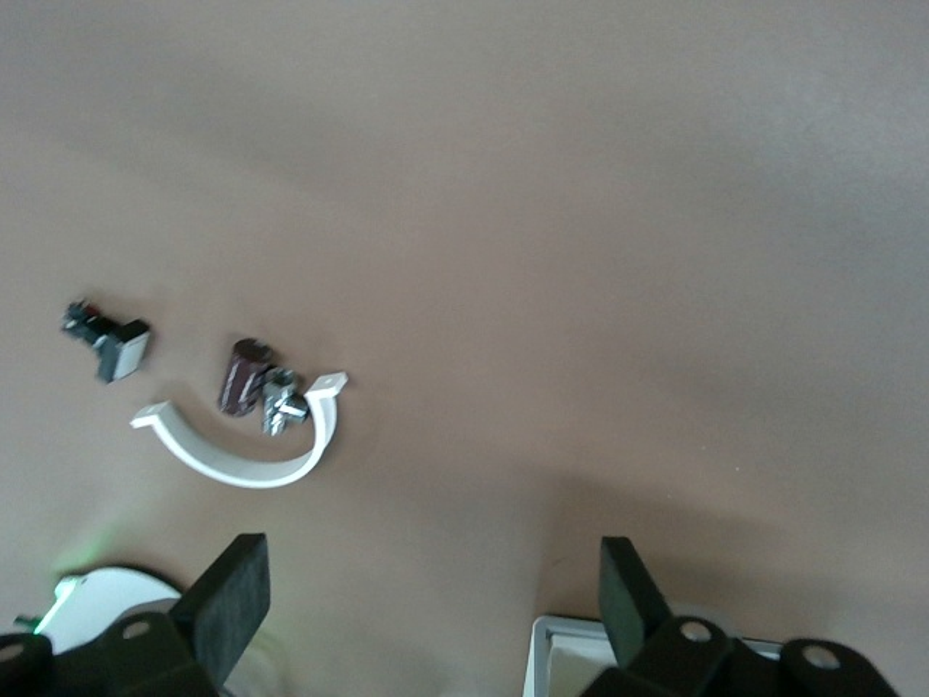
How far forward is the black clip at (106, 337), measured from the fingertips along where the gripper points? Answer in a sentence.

The approach-axis offset between the TCP and the black clip at (106, 337) is 274 millimetres.

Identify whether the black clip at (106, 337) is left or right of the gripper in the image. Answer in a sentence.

The side of the gripper that the black clip at (106, 337) is on is the left.

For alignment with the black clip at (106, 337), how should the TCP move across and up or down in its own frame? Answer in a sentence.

The sideways and vertical offset from the gripper's axis to the black clip at (106, 337) is 271 millimetres to the left and 52 millimetres up.

